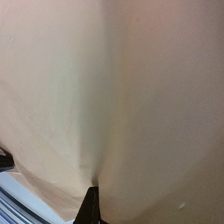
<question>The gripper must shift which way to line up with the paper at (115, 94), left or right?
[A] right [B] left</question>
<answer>A</answer>
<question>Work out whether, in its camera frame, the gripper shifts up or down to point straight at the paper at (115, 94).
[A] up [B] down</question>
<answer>A</answer>
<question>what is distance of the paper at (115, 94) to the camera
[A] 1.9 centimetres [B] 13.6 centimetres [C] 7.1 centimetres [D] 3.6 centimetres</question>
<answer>B</answer>
